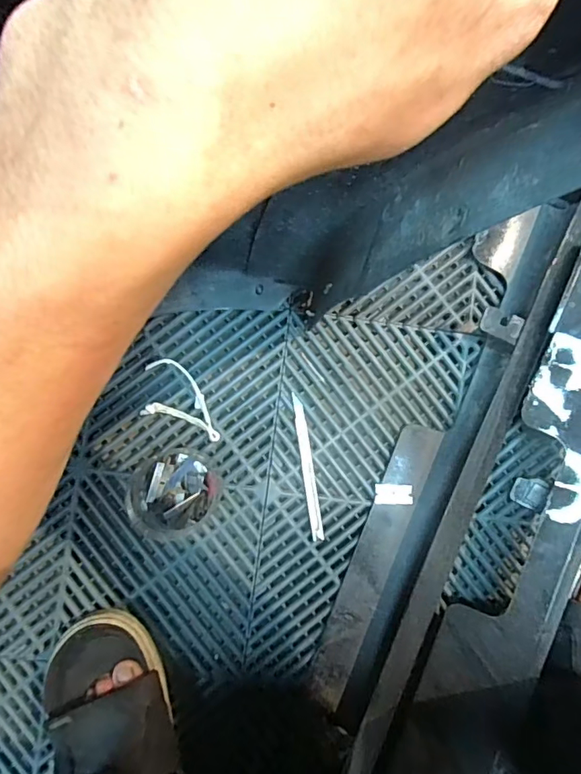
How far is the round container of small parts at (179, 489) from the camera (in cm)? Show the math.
Edge pixels: (126, 494), (221, 494)
Actual span ≈ 9.7 cm
Apparent span = 221 - 126 = 95 px
Focal length ≈ 490 px
Distance from the camera = focal length × actual span / apparent span = 490 × 9.7 / 95 = 50.0 cm
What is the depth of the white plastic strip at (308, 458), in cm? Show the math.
Edge pixels: (296, 395), (319, 543)
Actual span ≈ 16.2 cm
Apparent span = √((319 - 296)² + (543 - 395)²) = 150 px
Distance from the camera = focal length × actual span / apparent span = 490 × 16.2 / 150 = 52.9 cm
